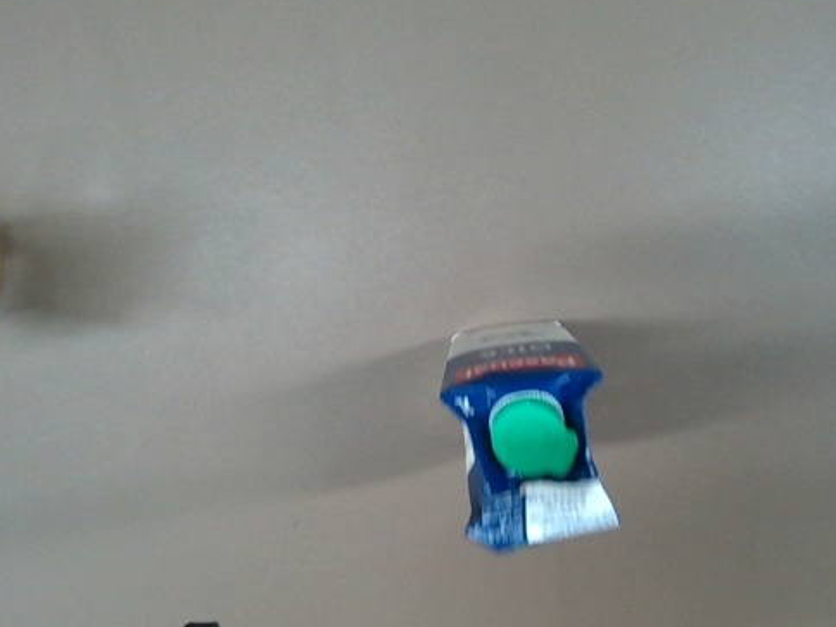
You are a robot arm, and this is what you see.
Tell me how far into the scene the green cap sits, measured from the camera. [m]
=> 0.275 m.
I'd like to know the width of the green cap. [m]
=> 0.035 m.
